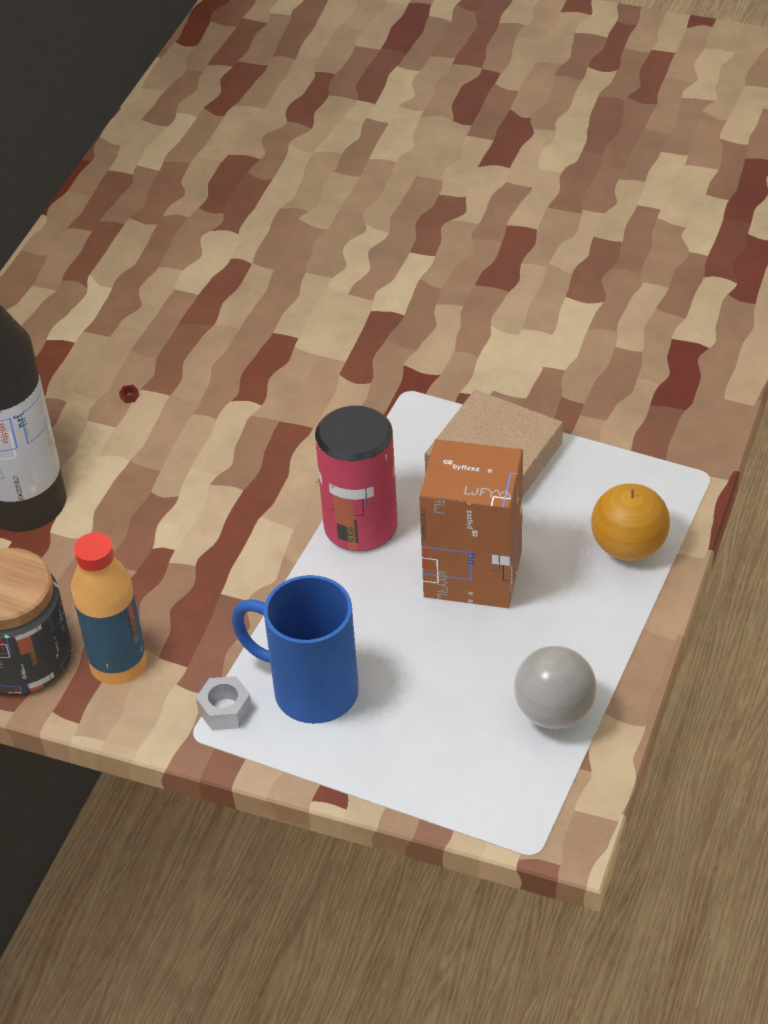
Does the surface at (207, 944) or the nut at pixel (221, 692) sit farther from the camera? surface at (207, 944)
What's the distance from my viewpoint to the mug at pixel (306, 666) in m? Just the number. 1.61
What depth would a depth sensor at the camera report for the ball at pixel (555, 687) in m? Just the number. 1.60
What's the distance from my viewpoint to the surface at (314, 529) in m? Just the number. 1.81
